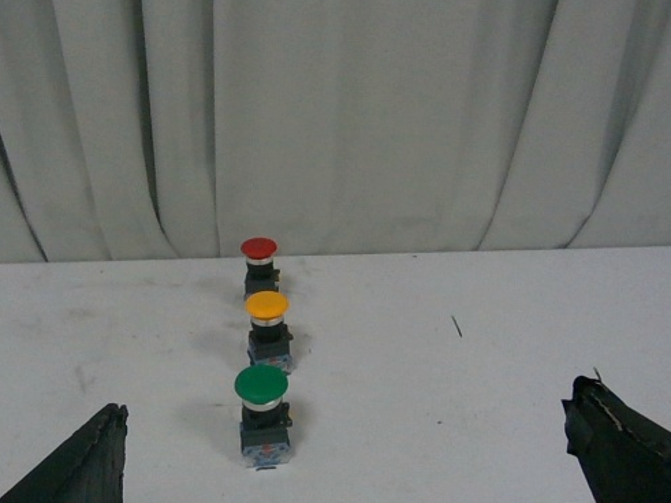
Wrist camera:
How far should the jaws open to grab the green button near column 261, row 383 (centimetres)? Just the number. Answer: 3.9
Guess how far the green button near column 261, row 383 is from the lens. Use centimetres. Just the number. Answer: 40.6
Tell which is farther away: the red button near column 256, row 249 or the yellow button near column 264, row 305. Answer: red button
